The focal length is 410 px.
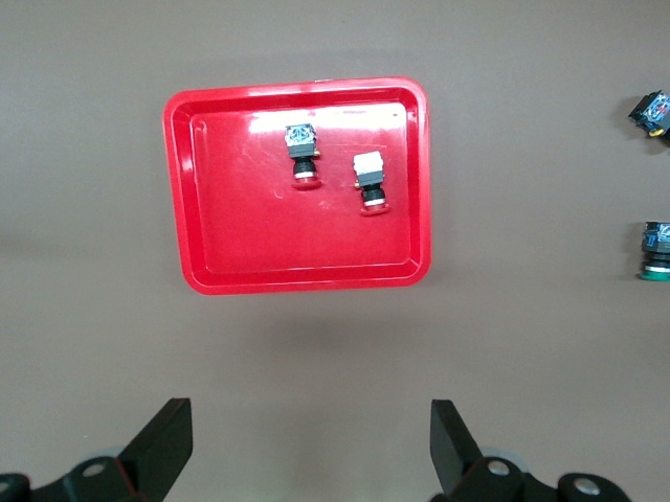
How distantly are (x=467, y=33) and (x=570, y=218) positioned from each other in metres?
0.28

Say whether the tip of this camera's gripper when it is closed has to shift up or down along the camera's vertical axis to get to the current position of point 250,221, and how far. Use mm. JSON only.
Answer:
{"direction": "up", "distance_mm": 109}

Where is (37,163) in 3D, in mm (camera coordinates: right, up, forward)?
(-410, 125, 547)

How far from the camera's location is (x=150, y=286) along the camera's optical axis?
0.58 meters

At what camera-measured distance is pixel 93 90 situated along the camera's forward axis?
52.7 cm

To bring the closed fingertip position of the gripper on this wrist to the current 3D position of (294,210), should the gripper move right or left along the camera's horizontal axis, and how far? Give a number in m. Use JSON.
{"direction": "left", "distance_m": 0.049}

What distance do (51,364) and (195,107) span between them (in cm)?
44.1

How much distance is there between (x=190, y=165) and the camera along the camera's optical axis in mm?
535

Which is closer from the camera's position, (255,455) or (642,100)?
(642,100)

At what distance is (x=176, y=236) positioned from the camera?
22.15 inches

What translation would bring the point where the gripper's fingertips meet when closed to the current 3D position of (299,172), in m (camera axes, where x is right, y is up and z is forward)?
(-0.039, 0.169, 0.353)

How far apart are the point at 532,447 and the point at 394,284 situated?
0.34 metres

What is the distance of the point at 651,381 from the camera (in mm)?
586

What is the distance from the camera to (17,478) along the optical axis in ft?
0.33

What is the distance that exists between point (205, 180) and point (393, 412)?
1.412 ft

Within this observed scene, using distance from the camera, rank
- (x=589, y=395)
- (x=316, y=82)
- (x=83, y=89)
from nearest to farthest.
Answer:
(x=316, y=82) → (x=83, y=89) → (x=589, y=395)

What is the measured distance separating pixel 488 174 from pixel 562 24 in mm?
200

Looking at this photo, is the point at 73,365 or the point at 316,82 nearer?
the point at 316,82

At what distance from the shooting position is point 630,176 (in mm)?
532

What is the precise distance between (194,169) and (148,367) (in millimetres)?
302

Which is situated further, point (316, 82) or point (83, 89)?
point (83, 89)

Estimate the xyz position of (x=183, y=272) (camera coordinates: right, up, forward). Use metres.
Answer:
(-0.208, -0.023, 0.545)

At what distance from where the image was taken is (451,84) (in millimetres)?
516

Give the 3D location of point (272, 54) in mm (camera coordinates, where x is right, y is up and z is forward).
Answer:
(-84, 256, 514)

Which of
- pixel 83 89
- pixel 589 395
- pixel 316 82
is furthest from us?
pixel 589 395

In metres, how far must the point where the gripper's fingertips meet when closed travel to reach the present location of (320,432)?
0.50

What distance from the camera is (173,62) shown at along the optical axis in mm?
519
